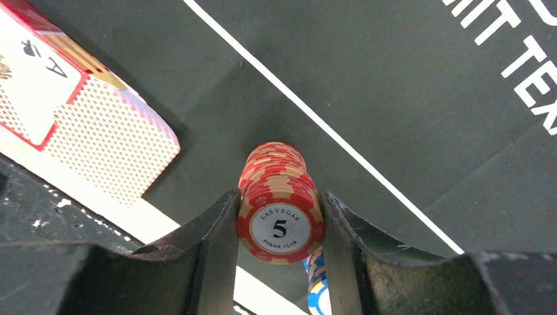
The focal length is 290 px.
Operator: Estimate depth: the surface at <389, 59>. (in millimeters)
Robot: It's about 166 mm away.
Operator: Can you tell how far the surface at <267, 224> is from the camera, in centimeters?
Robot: It's about 12.7 cm away.
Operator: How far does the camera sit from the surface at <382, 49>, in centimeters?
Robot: It's about 16.5 cm away.
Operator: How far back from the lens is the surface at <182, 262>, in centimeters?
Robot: 6.2 cm, roughly.
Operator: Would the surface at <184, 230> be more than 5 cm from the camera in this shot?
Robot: yes
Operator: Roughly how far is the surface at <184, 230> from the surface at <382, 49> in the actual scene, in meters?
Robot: roughly 0.144 m
